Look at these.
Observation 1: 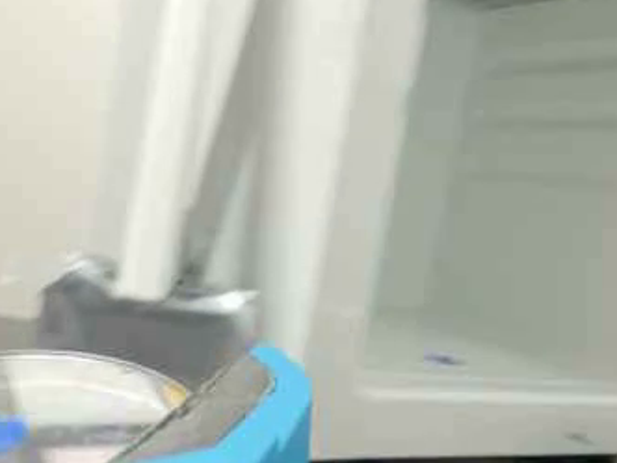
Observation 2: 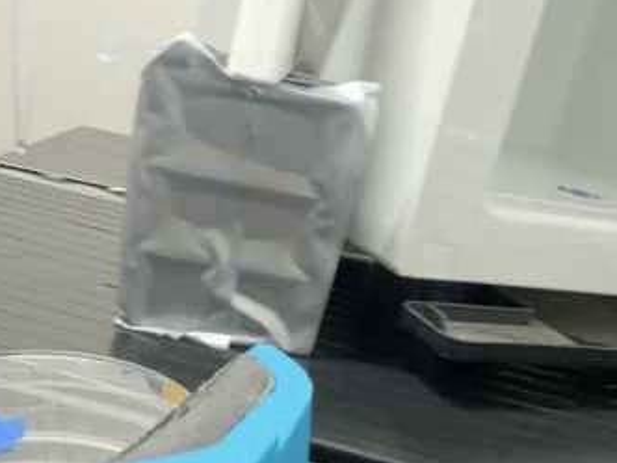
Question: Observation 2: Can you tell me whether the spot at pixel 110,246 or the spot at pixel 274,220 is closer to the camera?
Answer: the spot at pixel 274,220

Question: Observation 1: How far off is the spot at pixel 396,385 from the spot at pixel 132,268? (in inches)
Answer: 6.1 inches

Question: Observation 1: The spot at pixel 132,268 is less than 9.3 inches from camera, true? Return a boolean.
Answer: false

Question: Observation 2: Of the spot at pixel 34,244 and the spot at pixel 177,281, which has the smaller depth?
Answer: the spot at pixel 177,281

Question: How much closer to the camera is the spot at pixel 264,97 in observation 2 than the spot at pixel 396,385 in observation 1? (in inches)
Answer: 3.8 inches

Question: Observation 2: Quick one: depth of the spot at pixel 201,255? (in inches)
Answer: 13.4 inches

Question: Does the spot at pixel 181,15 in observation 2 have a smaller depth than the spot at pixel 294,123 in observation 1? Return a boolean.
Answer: false

